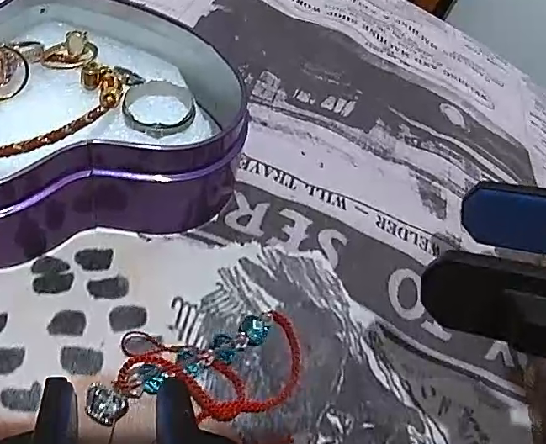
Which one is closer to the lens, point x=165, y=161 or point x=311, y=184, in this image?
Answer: point x=165, y=161
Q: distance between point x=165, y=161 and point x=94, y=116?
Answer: approx. 3 cm
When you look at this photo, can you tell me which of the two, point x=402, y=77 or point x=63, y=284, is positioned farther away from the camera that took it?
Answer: point x=402, y=77
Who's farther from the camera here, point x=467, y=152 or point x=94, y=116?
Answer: point x=467, y=152
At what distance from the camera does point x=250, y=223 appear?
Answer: approx. 16 cm
